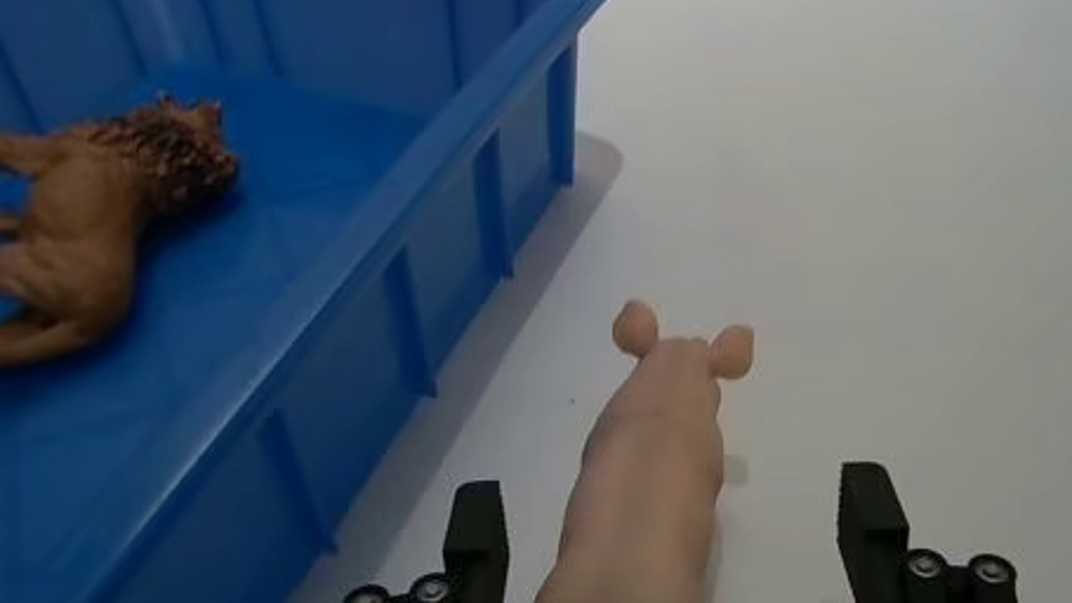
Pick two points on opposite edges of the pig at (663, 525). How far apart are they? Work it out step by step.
True size ≈ 2.9 cm
Edges: (569, 503), (718, 538)
Apparent size = √((718 - 569)² + (538 - 503)²) = 153 px
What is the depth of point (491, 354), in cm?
25.5
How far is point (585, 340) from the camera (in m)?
0.262
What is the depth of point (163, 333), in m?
0.249
